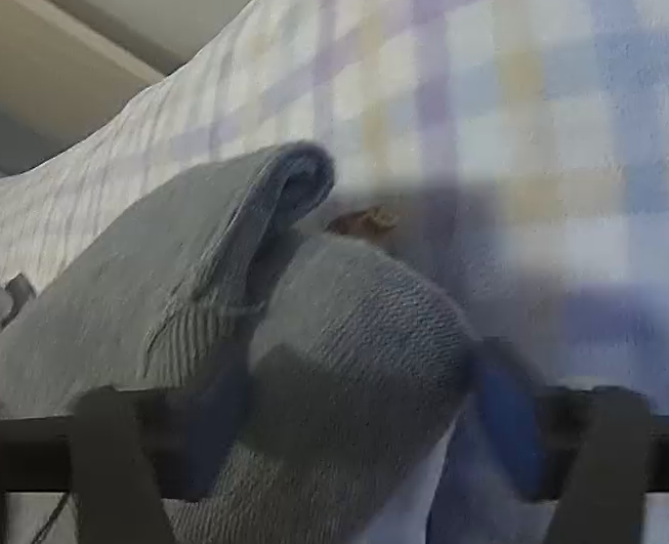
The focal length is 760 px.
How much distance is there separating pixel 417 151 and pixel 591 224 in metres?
0.069

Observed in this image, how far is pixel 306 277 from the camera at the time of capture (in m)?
0.154

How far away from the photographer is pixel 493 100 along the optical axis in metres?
0.226

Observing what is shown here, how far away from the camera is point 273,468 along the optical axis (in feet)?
0.447

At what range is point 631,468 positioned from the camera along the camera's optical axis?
7.6 centimetres

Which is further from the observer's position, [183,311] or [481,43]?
[481,43]

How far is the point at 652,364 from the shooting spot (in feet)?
0.622

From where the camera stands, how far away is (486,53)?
0.227m

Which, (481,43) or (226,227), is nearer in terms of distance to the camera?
(226,227)

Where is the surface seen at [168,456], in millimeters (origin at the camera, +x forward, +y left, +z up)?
(90, 20, -23)

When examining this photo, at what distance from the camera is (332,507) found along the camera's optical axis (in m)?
0.135

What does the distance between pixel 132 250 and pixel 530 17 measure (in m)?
0.134

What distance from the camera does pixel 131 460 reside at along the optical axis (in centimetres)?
7.9

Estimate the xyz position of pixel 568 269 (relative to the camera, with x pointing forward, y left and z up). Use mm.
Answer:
(208, -66, 0)

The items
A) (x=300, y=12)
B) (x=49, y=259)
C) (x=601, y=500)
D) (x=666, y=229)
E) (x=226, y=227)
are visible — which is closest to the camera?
(x=601, y=500)

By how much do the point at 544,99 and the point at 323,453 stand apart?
0.425ft

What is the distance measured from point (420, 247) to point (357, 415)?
0.376ft

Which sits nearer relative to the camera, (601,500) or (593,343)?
(601,500)

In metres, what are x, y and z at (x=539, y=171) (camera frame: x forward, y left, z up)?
(0.215, -0.060, 0.029)

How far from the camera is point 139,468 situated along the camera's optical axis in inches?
3.03

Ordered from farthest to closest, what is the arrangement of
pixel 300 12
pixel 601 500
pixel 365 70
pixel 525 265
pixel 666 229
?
pixel 300 12 → pixel 365 70 → pixel 525 265 → pixel 666 229 → pixel 601 500

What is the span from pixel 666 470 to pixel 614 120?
13.8cm

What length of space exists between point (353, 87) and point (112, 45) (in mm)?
1682
